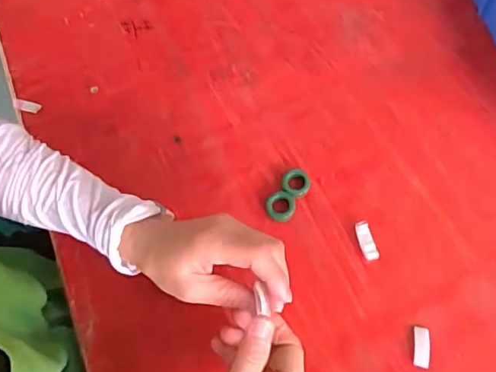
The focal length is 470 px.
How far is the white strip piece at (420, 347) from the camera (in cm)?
44.6
